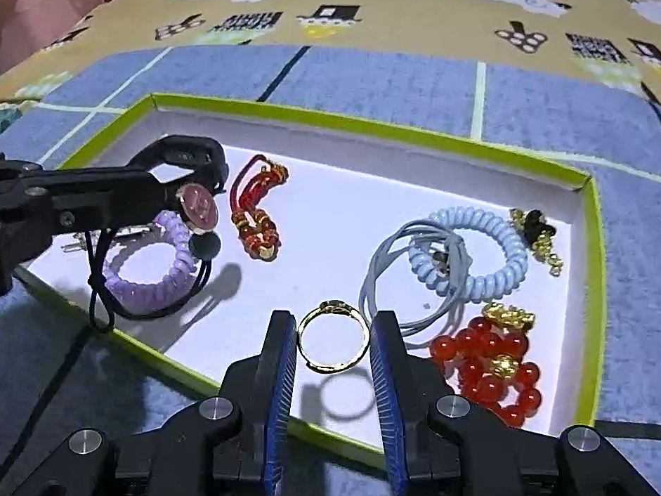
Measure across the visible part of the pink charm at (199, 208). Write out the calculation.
Actual size ≈ 2.1 cm
Endpoints: (189, 183), (208, 231)
Apparent size = √((208 - 189)² + (231 - 183)²) = 52 px
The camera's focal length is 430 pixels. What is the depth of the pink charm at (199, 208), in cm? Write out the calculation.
Depth = focal length × actual size / apparent size = 430 × 2.1 / 52 = 17.4 cm
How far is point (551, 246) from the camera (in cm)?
18.9
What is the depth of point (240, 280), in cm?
19.6
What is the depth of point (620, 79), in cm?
46.1
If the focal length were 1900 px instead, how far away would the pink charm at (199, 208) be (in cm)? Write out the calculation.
Depth = focal length × actual size / apparent size = 1900 × 2.1 / 52 = 76.7 cm
